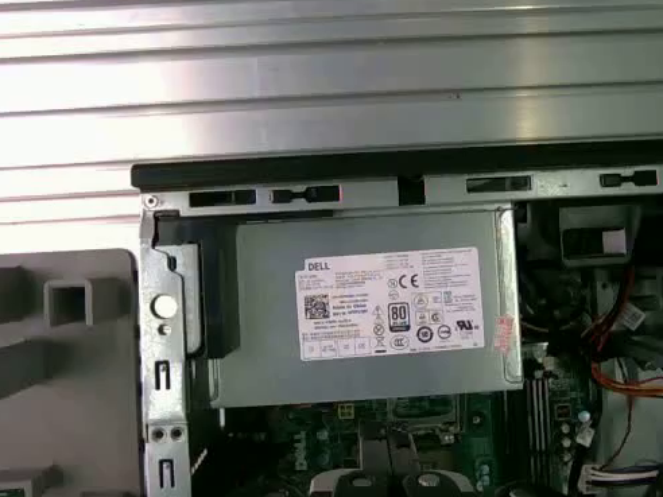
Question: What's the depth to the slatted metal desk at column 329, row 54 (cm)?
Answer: 38.2 centimeters.

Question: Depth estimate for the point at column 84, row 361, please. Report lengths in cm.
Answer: 37.9 centimeters.

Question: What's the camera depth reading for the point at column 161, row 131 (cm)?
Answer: 38.4 centimeters.

